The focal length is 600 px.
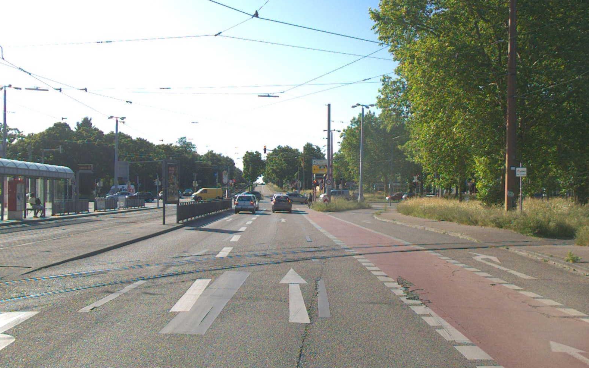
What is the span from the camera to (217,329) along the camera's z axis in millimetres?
6776

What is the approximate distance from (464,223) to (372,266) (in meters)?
17.4

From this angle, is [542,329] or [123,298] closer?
[542,329]

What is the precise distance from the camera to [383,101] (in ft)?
127

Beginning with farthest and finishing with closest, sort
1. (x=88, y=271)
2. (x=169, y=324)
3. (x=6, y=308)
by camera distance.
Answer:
(x=88, y=271) > (x=6, y=308) > (x=169, y=324)

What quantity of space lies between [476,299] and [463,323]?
69.4 inches

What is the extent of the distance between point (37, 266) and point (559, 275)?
10.2m

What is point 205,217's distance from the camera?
3603 cm

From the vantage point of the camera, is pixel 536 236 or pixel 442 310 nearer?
pixel 442 310

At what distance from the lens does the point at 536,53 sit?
28869 mm

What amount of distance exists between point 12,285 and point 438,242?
42.6 feet

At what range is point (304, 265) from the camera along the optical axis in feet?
41.2

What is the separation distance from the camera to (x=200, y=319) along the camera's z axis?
283 inches

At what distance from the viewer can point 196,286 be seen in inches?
379

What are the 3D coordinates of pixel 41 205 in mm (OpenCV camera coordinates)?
(-14611, 1217, 34769)

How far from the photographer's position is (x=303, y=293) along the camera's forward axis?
9071mm

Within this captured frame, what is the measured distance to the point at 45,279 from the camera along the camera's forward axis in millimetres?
10357

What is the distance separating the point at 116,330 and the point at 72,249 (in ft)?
30.6

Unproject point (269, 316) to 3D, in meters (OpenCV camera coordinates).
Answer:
(-0.31, 1.57, 7.46)

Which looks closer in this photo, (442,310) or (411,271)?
(442,310)

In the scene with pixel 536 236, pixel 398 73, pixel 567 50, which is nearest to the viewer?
pixel 536 236

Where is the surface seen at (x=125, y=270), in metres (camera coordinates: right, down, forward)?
(-3.23, 1.58, 11.50)

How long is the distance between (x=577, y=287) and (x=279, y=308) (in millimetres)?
5485
